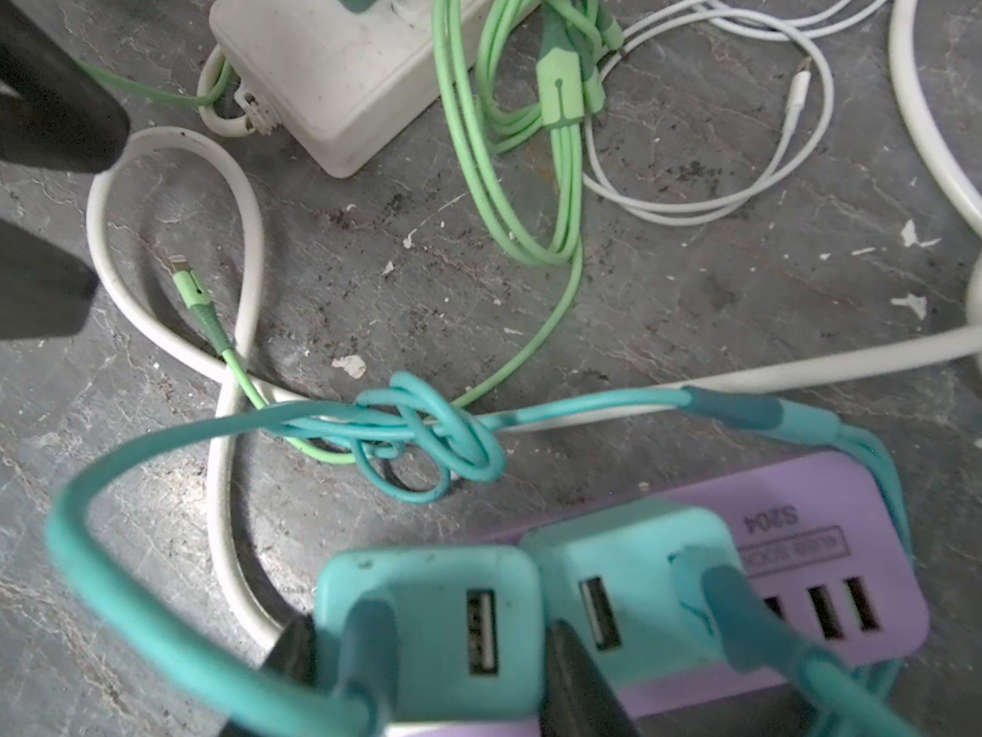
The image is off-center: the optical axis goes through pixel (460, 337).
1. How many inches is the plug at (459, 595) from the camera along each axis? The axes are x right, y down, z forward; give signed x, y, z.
0.2, 1.6, 3.5
